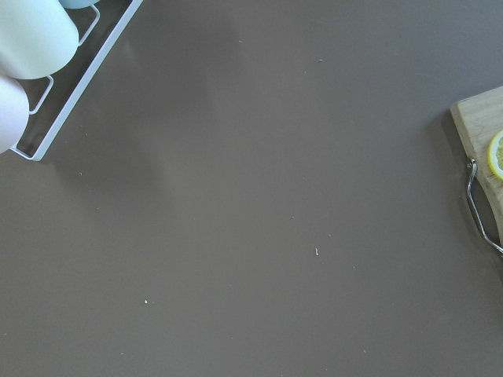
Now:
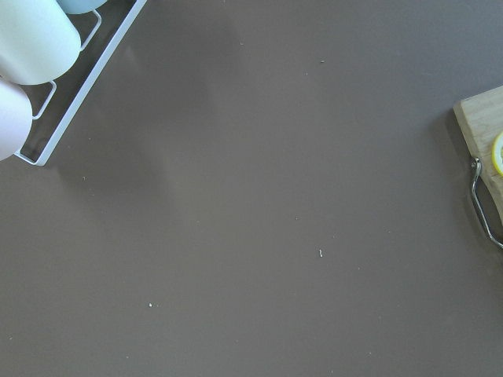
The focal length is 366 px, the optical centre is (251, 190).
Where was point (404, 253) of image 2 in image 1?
[399, 252]
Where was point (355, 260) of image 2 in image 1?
[351, 259]
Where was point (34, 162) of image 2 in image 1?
[30, 157]
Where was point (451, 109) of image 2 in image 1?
[448, 110]
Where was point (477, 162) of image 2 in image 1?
[473, 162]
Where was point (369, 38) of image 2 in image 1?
[368, 37]
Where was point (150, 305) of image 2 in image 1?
[145, 301]
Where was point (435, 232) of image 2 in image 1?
[430, 232]
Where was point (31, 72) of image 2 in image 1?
[28, 67]
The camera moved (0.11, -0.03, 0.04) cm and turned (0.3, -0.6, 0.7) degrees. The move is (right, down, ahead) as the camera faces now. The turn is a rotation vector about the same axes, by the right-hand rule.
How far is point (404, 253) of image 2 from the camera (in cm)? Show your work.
Same point in image 1: (399, 252)
Lens distortion: small
Corrected for the turn = (399, 252) rotated by (-0.3, 0.6, -0.7) degrees = (404, 252)
Shift in y = 252 - 253 = -1 px, too small to triangulate
Estimated depth ~ 38.5 cm
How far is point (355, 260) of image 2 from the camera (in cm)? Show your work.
Same point in image 1: (351, 259)
Lens distortion: small
Corrected for the turn = (351, 259) rotated by (-0.3, 0.6, -0.7) degrees = (356, 260)
Shift in x = 356 - 355 = 1 px, too small to triangulate
Estimated depth ~ 38.4 cm
